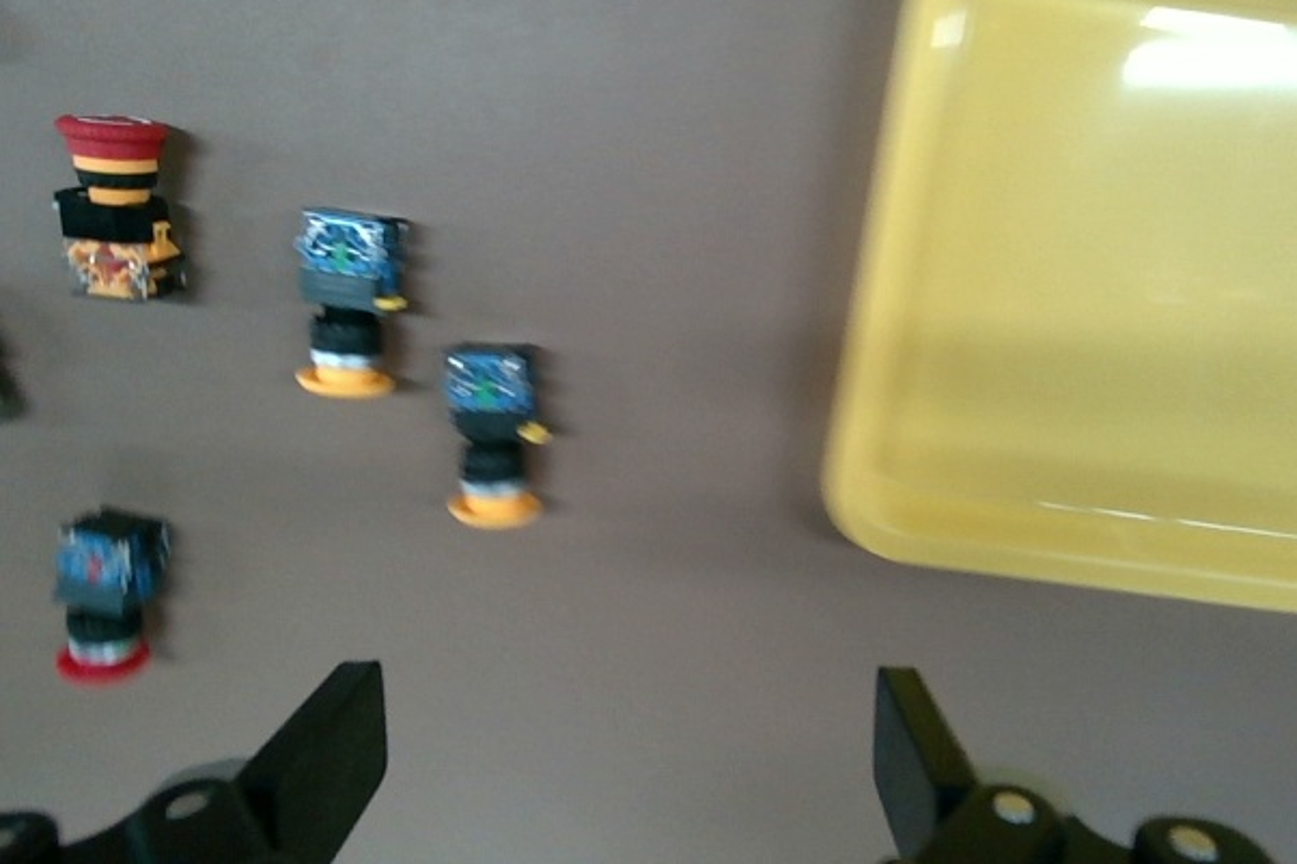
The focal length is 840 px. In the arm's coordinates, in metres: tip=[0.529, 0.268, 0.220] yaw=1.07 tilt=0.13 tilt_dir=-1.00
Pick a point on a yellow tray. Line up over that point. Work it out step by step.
Yellow tray: at (1119, 253)
Spot straight below the gripper: (696, 404)
Offset right in the image ≈ 0.181 m
Offset up in the image ≈ 0.068 m
Image right, in the arm's axes = (cos(yaw), sin(yaw)) = (cos(1.07), sin(1.07)) = (0.480, 0.877)
Image up, in the arm's axes = (-sin(yaw), cos(yaw)) = (-0.877, 0.480)
Move = offset right × image right + offset up × image up = 0.181 × (0.480, 0.877) + 0.068 × (-0.877, 0.480) = (0.027, 0.191) m
New position = tip + move = (0.529, 0.268) + (0.027, 0.191) = (0.556, 0.459) m
Distance to move = √(0.027² + 0.191²) = 0.193 m
Lined up before the move (within 0.02 m)? 0.193 ≥ 0.02, so no
